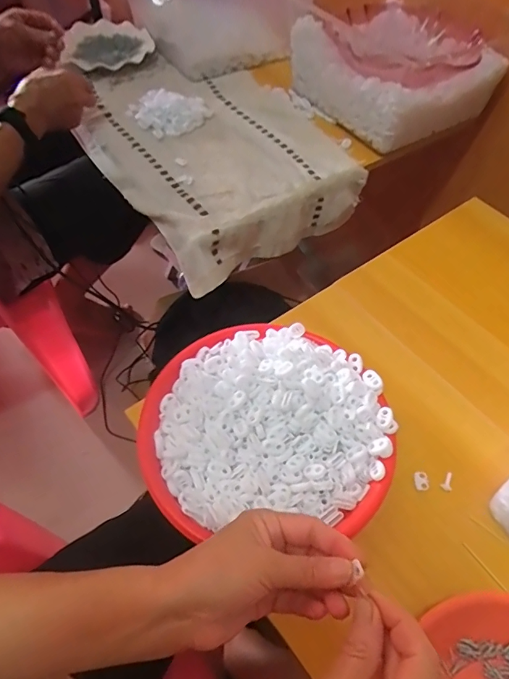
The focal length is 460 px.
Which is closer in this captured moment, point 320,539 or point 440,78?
point 320,539

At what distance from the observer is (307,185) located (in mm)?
665

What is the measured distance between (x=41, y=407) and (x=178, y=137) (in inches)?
24.01

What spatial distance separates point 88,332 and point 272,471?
28.43 inches

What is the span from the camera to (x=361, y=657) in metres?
0.234

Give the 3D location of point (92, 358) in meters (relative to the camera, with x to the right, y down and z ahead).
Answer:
(-0.363, 0.045, 1.029)

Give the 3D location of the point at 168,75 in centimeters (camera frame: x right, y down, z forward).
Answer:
(-14.4, -44.5, 79.8)

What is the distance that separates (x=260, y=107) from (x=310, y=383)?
54.9 centimetres

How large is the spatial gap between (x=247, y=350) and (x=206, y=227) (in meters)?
0.216

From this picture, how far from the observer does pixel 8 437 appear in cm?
93.3

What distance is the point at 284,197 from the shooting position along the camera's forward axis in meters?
0.654

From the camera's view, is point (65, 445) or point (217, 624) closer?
point (217, 624)

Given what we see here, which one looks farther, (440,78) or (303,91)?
(303,91)

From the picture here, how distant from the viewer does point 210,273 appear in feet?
2.117

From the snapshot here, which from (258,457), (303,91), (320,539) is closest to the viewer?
(320,539)

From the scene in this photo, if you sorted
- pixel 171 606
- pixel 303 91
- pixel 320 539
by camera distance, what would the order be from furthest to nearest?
1. pixel 303 91
2. pixel 320 539
3. pixel 171 606

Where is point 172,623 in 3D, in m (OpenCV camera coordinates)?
(-0.049, 0.169, 0.263)

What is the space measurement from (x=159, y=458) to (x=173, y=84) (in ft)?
2.135

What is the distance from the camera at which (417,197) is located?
95.9cm

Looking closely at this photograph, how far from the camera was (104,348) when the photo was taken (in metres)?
1.034

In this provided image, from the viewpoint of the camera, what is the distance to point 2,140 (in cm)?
59.6

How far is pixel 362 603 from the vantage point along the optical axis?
0.250 metres

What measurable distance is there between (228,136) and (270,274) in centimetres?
33.8
